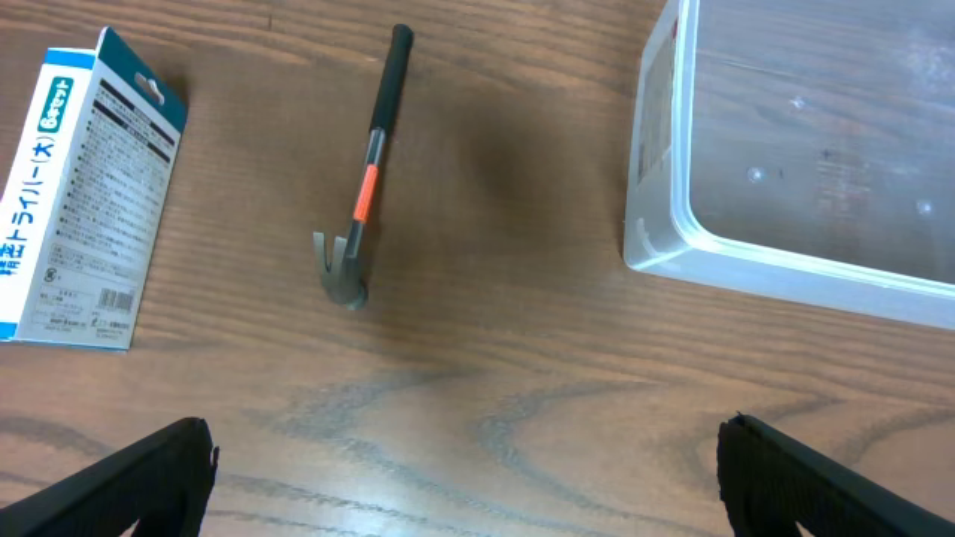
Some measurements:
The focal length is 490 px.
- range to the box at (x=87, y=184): 22.2 centimeters.
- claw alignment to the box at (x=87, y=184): Left by 18.2 centimeters; up by 1.0 centimeters.
